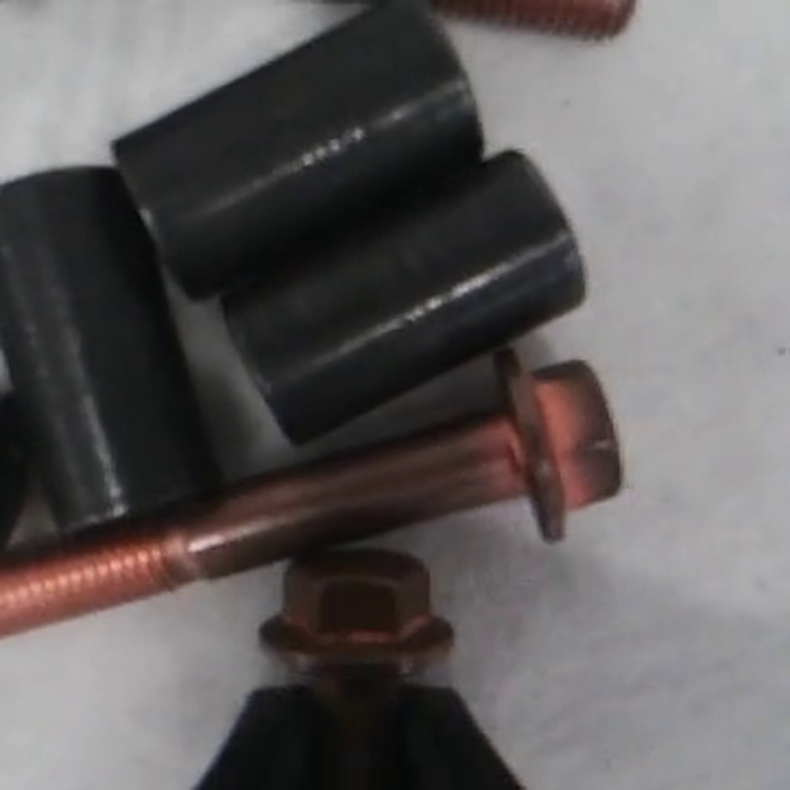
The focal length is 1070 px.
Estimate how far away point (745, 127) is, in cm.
11.9
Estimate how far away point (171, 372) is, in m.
0.109
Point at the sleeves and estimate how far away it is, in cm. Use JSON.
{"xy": [302, 147], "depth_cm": 10.4}
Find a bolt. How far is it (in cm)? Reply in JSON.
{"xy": [358, 623], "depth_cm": 10.7}
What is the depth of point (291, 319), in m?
0.107
